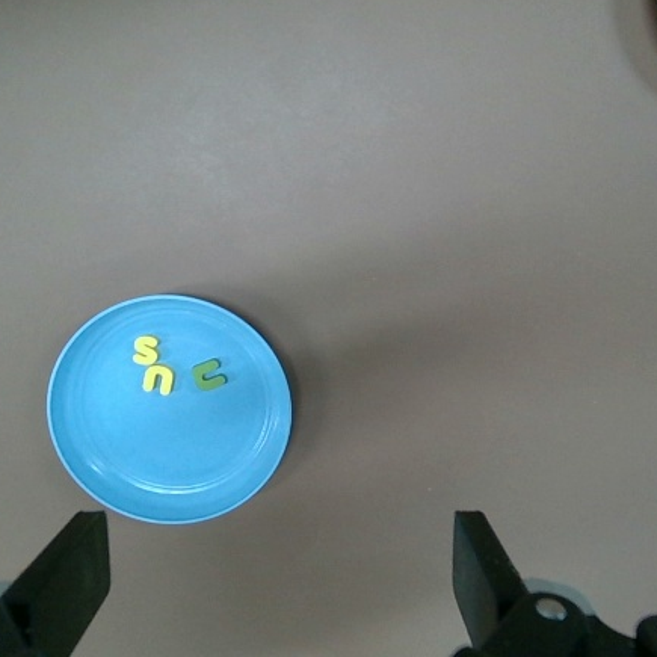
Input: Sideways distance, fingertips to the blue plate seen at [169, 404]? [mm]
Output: left: 118 mm
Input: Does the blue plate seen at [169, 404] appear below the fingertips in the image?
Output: no
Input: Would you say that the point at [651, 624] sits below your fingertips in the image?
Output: yes
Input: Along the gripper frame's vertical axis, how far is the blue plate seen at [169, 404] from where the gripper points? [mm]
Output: down: 54 mm
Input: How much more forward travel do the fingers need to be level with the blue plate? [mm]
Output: 327 mm
